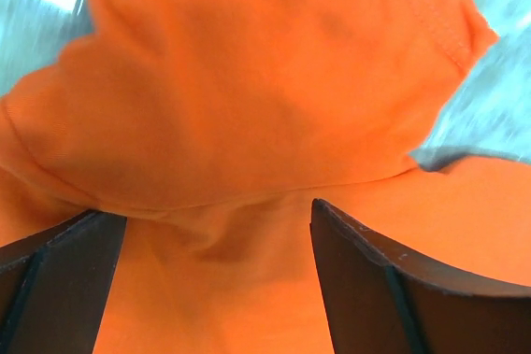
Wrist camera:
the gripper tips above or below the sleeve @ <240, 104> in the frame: below
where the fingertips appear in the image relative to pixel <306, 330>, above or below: above
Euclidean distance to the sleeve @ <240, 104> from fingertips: 4.3 centimetres
